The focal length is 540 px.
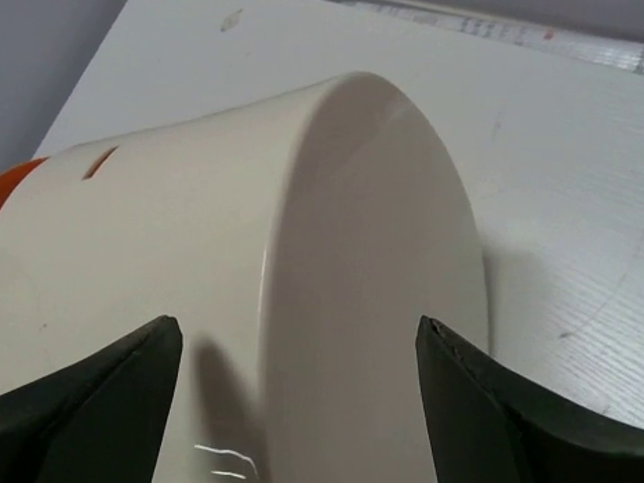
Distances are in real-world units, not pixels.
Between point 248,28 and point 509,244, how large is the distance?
0.413 m

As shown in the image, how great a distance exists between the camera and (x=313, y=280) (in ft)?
0.542

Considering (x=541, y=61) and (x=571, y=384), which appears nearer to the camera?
(x=571, y=384)

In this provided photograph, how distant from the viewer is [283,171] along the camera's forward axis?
16.6 cm

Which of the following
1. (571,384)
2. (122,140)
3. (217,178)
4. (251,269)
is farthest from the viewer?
(571,384)

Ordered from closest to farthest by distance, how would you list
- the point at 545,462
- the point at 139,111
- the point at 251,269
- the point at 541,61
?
the point at 545,462 < the point at 251,269 < the point at 541,61 < the point at 139,111

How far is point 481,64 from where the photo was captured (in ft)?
1.446

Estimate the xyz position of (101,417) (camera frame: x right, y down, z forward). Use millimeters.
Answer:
(-39, 31, 94)

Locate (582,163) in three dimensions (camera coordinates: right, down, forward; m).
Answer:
(0.177, -0.053, 0.367)

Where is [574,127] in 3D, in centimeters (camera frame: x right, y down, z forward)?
(17.6, -7.9, 38.0)

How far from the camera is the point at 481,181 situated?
403 mm

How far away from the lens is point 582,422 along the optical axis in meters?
0.078

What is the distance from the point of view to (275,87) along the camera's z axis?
56.7 cm

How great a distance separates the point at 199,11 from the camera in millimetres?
699

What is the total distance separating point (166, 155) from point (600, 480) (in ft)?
0.618

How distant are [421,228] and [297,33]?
16.27 inches

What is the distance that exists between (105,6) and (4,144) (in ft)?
0.860

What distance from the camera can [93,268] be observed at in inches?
7.67

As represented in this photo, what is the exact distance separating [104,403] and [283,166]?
0.093m

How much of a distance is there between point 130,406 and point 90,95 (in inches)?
30.57

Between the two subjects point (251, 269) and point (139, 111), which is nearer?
point (251, 269)

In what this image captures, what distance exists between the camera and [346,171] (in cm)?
18.8

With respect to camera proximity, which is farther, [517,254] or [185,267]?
[517,254]
